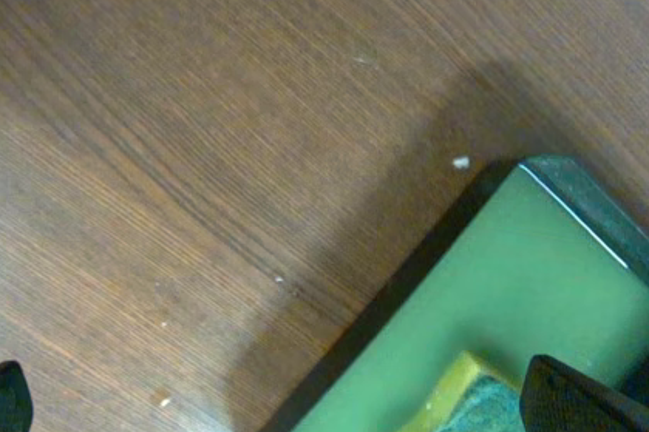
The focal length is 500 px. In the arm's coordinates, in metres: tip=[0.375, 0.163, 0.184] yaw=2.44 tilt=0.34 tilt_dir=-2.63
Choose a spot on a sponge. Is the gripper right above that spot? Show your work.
Sponge: at (465, 423)
Where the gripper would land: (237, 220)
Offset right in the image ≈ 0.133 m
Offset up in the image ≈ -0.118 m
Image right, in the arm's axes = (cos(yaw), sin(yaw)) = (cos(2.44), sin(2.44)) = (-0.764, 0.645)
Image up, in the arm's axes = (-sin(yaw), cos(yaw)) = (-0.645, -0.764)
Move = offset right × image right + offset up × image up = 0.133 × (-0.764, 0.645) + (-0.118) × (-0.645, -0.764) = (-0.026, 0.176) m
Goal = tip + move = (0.375, 0.163) + (-0.026, 0.176) = (0.349, 0.339) m
Distance to move = √((-0.026)² + 0.176²) = 0.178 m
Lined up (within 0.02 m)? 0.178 ≥ 0.02, so no
